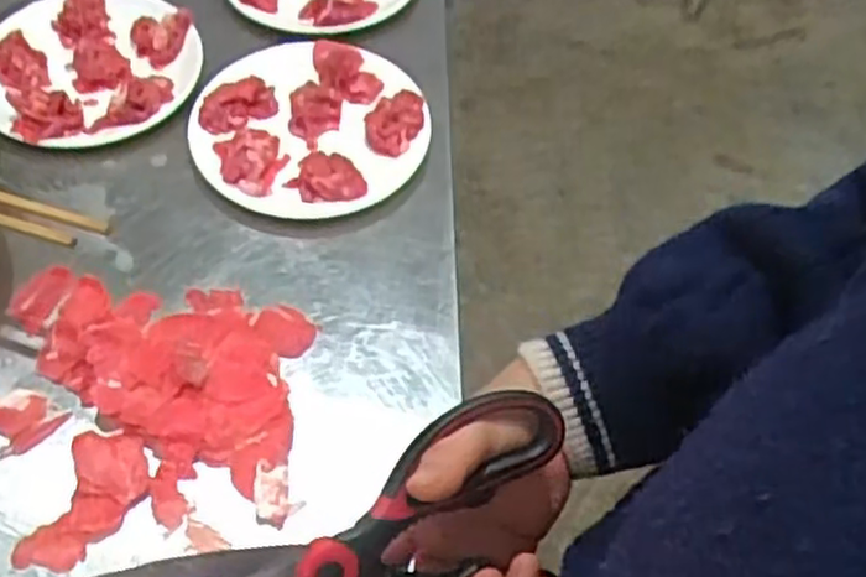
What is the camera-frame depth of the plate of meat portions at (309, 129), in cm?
66.7
